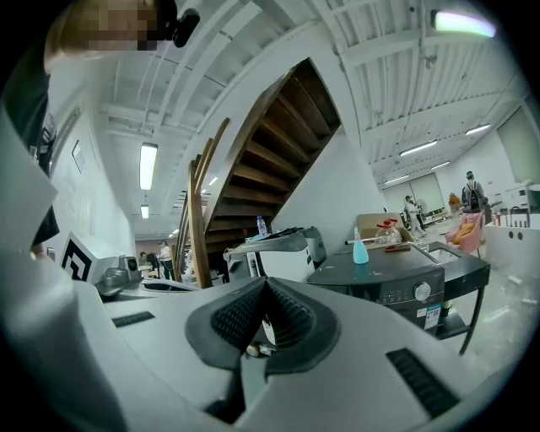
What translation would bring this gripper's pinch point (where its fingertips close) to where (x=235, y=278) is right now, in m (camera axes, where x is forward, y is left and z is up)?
(0.863, 0.276, -0.489)

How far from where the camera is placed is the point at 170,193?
8.597ft

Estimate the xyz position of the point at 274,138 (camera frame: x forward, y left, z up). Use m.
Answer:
(1.295, -0.053, 0.837)

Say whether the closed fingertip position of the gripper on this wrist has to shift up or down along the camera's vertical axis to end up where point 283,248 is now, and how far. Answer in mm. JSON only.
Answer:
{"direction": "down", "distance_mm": 188}

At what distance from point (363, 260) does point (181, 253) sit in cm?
280.1

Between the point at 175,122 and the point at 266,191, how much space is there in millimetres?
1491

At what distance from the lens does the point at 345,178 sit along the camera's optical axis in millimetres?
1731

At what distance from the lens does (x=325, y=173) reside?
6.182 ft

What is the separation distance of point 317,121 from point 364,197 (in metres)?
1.264

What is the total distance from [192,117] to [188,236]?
6.036 ft

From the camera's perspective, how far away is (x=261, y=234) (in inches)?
45.72

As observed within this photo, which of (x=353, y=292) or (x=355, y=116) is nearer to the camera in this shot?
(x=353, y=292)

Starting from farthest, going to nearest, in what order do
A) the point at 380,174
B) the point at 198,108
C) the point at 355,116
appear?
the point at 380,174
the point at 355,116
the point at 198,108

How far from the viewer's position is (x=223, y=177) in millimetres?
1275

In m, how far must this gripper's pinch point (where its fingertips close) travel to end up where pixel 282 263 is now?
0.776

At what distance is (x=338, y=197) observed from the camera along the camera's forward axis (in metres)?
1.782

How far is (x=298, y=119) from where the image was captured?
1225 mm

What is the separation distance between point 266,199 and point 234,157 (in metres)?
0.905

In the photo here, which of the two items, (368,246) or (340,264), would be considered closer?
(340,264)

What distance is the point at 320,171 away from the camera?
1.927 m

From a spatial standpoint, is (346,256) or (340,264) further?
(346,256)

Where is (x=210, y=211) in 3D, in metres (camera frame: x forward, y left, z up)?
(1.459, 0.721, 0.029)

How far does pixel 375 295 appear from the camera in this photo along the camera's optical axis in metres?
0.345

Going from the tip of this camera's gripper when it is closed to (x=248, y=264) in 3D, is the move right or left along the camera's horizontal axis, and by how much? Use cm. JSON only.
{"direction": "left", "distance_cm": 15.5}

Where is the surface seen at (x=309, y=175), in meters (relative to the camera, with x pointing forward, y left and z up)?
(2.027, -0.659, 0.649)

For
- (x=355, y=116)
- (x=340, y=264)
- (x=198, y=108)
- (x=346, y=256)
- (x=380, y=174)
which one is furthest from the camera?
(x=380, y=174)

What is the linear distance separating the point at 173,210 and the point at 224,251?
2.912 metres
